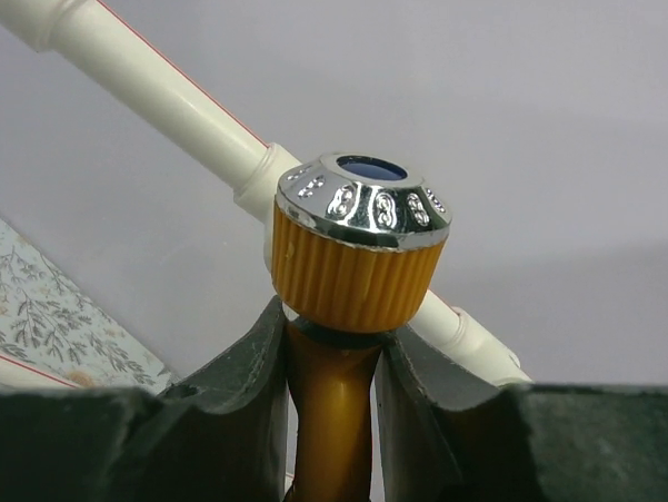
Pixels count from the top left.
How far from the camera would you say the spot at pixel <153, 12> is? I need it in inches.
Roughly 20.3 inches
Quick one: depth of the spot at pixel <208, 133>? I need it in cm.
Roughly 16.4 centimetres
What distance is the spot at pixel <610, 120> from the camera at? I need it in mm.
Roughly 497 millimetres
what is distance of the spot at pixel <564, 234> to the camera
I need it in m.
Roughly 0.535 metres
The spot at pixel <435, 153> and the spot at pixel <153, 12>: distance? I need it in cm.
Roughly 37.2 centimetres
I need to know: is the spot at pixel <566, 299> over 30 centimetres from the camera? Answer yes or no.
Yes
